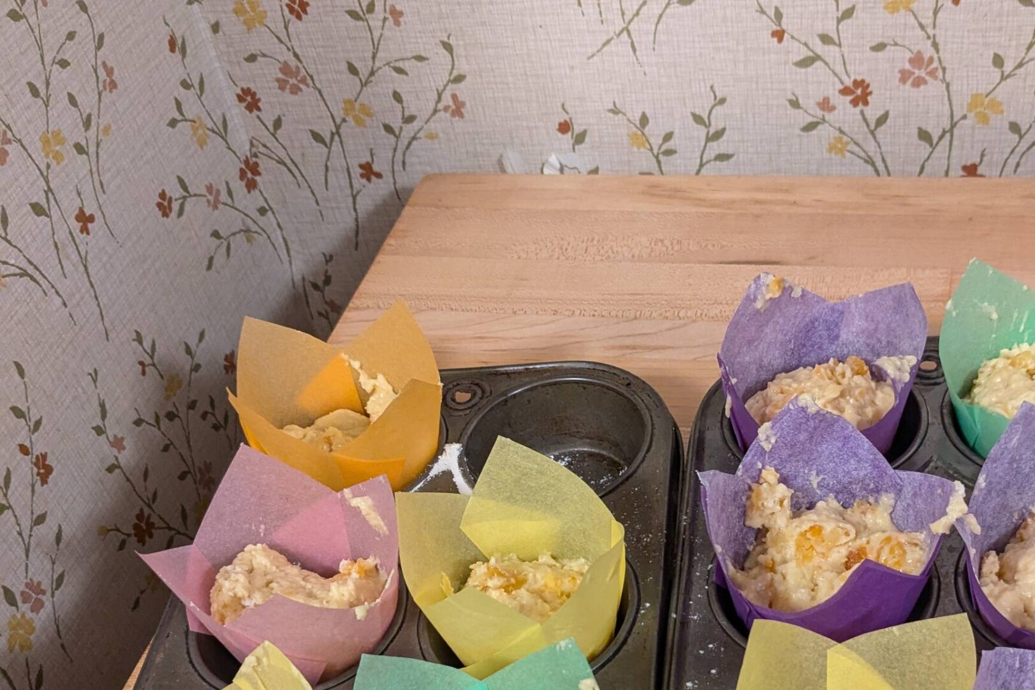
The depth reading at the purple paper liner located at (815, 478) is 0.532 m.
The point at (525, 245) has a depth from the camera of 0.732 m.
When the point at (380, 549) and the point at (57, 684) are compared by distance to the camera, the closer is the point at (380, 549).
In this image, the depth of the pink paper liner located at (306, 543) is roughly 0.545 m.
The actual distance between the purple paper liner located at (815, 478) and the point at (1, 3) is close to 0.403 m.
